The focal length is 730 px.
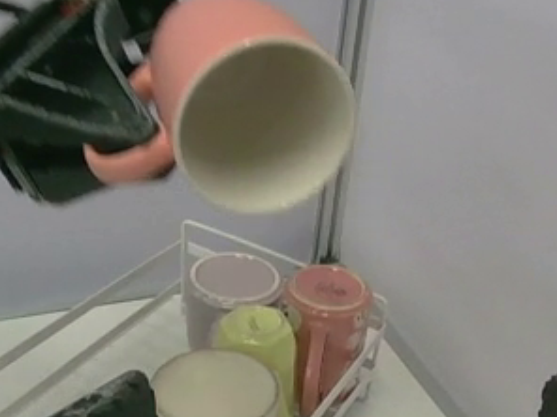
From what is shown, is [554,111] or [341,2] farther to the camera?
[341,2]

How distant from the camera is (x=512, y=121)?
0.687 metres

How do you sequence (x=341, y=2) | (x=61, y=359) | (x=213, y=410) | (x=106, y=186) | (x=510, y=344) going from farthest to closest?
1. (x=341, y=2)
2. (x=61, y=359)
3. (x=510, y=344)
4. (x=213, y=410)
5. (x=106, y=186)

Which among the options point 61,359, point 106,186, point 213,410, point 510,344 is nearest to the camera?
point 106,186

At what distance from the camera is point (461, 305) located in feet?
2.572

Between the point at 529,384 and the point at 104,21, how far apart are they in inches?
20.23

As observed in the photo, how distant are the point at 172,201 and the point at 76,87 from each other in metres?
0.614

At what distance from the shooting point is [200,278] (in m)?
0.745

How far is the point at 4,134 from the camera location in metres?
0.358

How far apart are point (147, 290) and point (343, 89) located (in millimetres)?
678

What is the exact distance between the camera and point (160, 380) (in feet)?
1.879

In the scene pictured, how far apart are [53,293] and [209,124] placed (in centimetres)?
69.9

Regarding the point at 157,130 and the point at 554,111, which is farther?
the point at 554,111

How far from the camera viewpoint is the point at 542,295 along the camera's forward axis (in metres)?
0.660

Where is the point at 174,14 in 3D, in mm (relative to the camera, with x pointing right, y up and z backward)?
(-46, 88, -354)

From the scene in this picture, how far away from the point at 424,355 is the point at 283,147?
1.919 feet

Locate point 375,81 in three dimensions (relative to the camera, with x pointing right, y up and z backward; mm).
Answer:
(122, 155, -926)

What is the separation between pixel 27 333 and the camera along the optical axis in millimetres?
857

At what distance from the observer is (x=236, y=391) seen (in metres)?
0.565

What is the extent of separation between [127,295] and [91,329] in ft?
0.264

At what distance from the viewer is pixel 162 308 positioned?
908mm

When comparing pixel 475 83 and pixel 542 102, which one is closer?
pixel 542 102

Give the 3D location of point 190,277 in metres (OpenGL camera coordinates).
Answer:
(-0.087, -0.071, -0.747)
